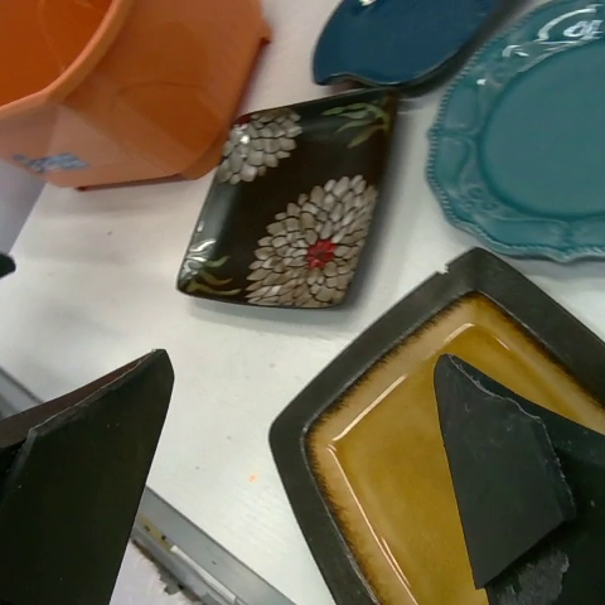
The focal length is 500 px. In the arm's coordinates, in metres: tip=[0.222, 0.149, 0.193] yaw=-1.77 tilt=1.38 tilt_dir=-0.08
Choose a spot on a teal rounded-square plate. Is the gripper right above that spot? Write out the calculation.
Teal rounded-square plate: at (579, 131)
Where the gripper would land: (474, 454)
Gap right in the picture: about 0.095 m
Gap up in the picture: about 0.191 m
Picture right, in the arm's axes = (cos(yaw), sin(yaw)) = (cos(-1.77), sin(-1.77)) = (-0.198, -0.980)
Picture up, in the arm's axes = (-sin(yaw), cos(yaw)) = (0.980, -0.198)
Move = gap right * picture right + gap up * picture up = 0.095 * (-0.198, -0.980) + 0.191 * (0.980, -0.198) = (0.168, -0.131) m
Goal = tip + move = (0.222, 0.149) + (0.168, -0.131) = (0.390, 0.018) m
Distance to move = sqrt(0.168^2 + (-0.131)^2) = 0.213 m
Lined up (within 0.02 m)? 0.213 >= 0.02, so no
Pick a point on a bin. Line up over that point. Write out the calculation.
Bin: at (88, 93)
Where the gripper would land: (474, 454)
Gap right in the picture: about -0.252 m
Gap up in the picture: about 0.303 m
Picture right, in the arm's axes = (cos(yaw), sin(yaw)) = (cos(-1.77), sin(-1.77)) = (-0.198, -0.980)
Picture up, in the arm's axes = (-sin(yaw), cos(yaw)) = (0.980, -0.198)
Move = gap right * picture right + gap up * picture up = -0.252 * (-0.198, -0.980) + 0.303 * (0.980, -0.198) = (0.347, 0.187) m
Goal = tip + move = (0.222, 0.149) + (0.347, 0.187) = (0.569, 0.336) m
Distance to move = sqrt(0.347^2 + 0.187^2) = 0.394 m
Lined up before moving (within 0.02 m)? 0.394 >= 0.02, so no
